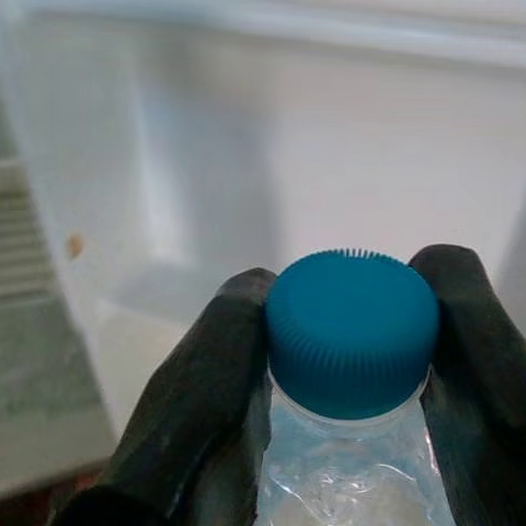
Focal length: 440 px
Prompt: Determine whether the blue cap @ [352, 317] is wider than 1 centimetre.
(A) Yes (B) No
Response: A

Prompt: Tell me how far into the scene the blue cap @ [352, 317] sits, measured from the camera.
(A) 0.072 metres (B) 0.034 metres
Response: A

